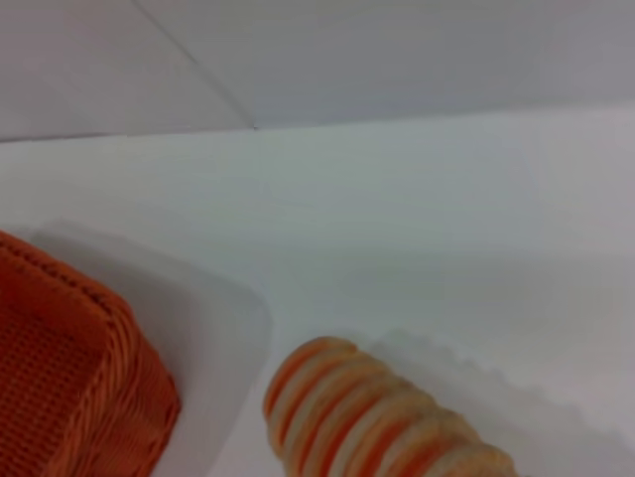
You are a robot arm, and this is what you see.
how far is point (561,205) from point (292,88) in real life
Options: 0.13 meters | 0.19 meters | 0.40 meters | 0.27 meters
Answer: 0.19 meters
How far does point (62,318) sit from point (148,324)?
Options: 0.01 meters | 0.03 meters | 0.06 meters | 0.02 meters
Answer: 0.06 meters
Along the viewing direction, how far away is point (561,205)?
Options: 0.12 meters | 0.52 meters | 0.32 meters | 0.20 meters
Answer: 0.32 meters
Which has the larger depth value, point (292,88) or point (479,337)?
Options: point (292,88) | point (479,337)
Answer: point (292,88)
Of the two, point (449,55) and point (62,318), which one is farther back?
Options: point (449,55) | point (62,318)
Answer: point (62,318)
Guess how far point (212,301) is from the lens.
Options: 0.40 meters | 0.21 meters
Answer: 0.40 meters
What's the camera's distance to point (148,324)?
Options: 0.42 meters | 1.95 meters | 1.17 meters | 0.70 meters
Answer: 0.42 meters
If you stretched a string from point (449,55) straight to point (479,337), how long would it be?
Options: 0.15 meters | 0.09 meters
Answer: 0.15 meters
